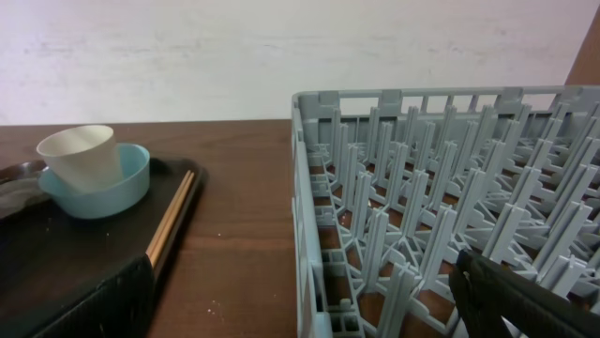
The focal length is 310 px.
### Does the shallow black tray @ (61, 250) have to shift right or left so it's in the horizontal middle of the photo? Format: JSON
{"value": "right"}

### Given the location of the shallow black tray @ (61, 250), what camera-frame translation (left/right, up/down, forward/back) would bring the bowl @ (88, 206) to it? Give it in centimetres. Use signs: + is right and up and forward. Format: JSON
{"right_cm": -1.2, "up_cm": -4.3, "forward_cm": -2.5}

### To be placed on the shallow black tray @ (61, 250), does the white cup have to go down or up in the frame? Format: JSON
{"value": "down"}

### right or left: the white cup position relative to gripper in the photo? Format: JSON
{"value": "left"}

